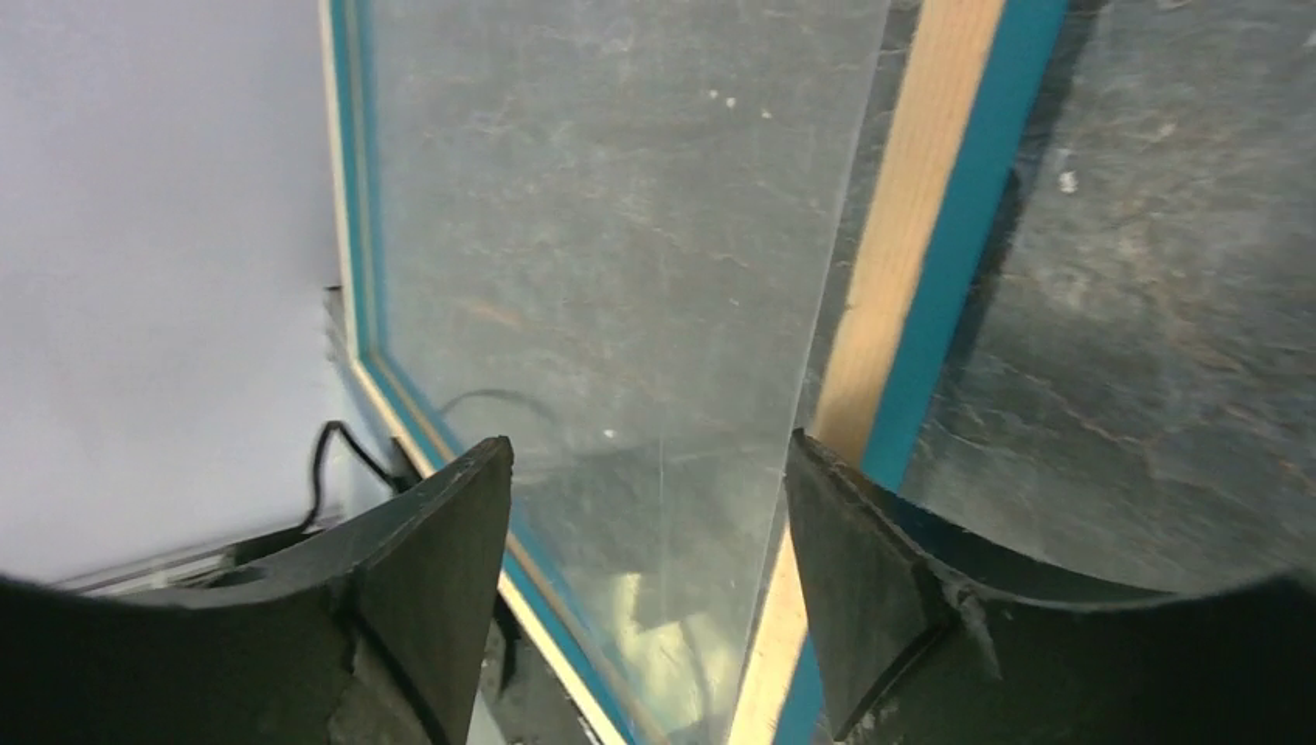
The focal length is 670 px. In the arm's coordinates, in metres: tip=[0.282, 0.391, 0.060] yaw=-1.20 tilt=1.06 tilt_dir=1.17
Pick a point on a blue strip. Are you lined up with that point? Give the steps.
Blue strip: pixel (947, 259)
Where the gripper would land if it went straight down: (800, 409)
Offset right in the image ≈ 0.045 m
Offset up in the image ≈ 0.043 m
Image right, in the arm's axes = (cos(yaw), sin(yaw)) = (cos(-1.20), sin(-1.20)) = (0.362, -0.932)
Image up, in the arm's axes = (-sin(yaw), cos(yaw)) = (0.932, 0.362)
Move = offset right × image right + offset up × image up = 0.045 × (0.362, -0.932) + 0.043 × (0.932, 0.362) = (0.056, -0.026) m
Target = tip + move = (0.282, 0.391) + (0.056, -0.026) = (0.338, 0.365) m
Distance to move = √(0.056² + (-0.026)²) = 0.062 m
Lined up (within 0.02 m)? 0.062 ≥ 0.02, so no
